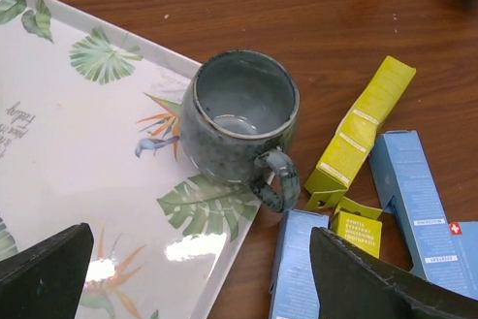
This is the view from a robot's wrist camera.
Input: Are my fingertips within 4 inches of the blue box near (x=454, y=256)?
Output: No.
